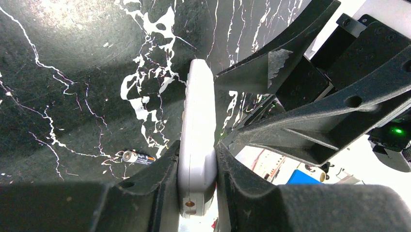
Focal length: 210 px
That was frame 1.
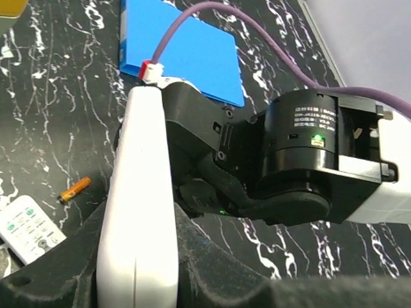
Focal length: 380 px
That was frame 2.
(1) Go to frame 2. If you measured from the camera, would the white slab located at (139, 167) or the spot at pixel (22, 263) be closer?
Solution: The white slab located at (139, 167)
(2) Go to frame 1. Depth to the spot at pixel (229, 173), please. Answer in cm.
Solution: ~8.5 cm
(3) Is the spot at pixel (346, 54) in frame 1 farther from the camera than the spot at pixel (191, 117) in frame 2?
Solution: No
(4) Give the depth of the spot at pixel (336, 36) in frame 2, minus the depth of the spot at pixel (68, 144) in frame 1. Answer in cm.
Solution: 81.7 cm
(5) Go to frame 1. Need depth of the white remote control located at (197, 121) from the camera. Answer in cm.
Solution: ~12.5 cm
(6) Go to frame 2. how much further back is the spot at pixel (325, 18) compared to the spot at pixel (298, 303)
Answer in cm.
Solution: ~94.2 cm
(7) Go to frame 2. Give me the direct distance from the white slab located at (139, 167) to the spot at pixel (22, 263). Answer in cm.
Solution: ~33.6 cm
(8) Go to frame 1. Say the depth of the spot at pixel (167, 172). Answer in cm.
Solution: ~8.7 cm
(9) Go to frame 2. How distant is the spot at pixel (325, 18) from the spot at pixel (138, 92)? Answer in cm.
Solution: ~91.9 cm
